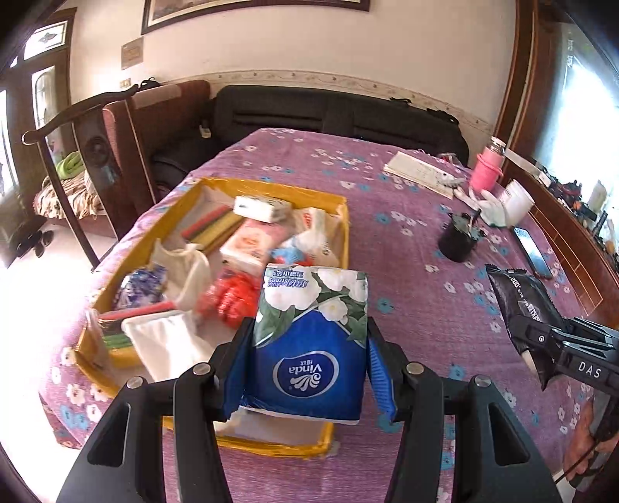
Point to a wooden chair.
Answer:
(96, 154)

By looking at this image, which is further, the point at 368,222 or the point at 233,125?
the point at 233,125

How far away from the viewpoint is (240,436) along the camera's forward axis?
0.458 ft

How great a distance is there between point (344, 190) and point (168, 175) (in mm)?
1134

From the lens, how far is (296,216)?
0.322 metres

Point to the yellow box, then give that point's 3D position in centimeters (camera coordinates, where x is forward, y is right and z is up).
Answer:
(341, 205), at (33.2, 4.7, 7.7)

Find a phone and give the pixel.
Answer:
(534, 252)

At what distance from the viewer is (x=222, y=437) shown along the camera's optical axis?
120 millimetres

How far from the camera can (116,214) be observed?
1.926ft

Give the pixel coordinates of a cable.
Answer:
[460, 240]

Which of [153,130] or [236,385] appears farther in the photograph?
[153,130]

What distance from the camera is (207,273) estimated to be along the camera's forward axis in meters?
0.230

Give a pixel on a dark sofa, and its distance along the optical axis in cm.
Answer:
(333,112), 130.1 cm

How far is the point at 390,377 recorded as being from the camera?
2.80 inches

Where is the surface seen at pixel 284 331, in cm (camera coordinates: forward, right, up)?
(9.7, -1.0, -3.0)

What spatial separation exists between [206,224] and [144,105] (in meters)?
1.201

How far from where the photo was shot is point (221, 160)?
0.466 m

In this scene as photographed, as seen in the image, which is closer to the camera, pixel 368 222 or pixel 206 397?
pixel 206 397

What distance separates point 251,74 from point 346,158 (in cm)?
144.5

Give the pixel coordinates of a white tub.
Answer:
[518,201]

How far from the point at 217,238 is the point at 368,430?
25.9 centimetres

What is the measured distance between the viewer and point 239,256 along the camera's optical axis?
0.245 m

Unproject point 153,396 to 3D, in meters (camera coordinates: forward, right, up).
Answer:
(0.061, -0.055, -0.048)
